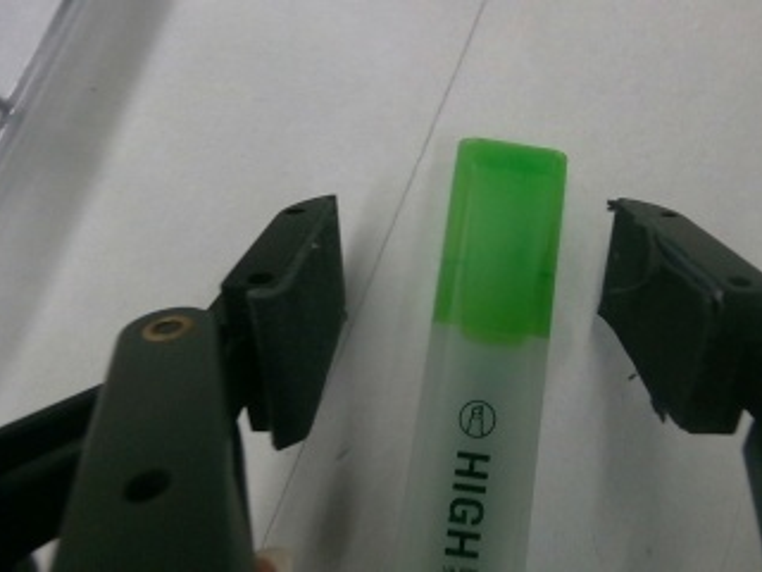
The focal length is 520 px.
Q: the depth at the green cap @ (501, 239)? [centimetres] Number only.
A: 10.3
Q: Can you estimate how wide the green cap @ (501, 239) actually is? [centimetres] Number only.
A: 2.2
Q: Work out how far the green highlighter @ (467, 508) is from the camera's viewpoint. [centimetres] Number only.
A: 9.5
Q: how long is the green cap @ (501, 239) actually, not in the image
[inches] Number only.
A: 1.6
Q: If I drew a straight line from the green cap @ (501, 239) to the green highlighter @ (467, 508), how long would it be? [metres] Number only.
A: 0.051
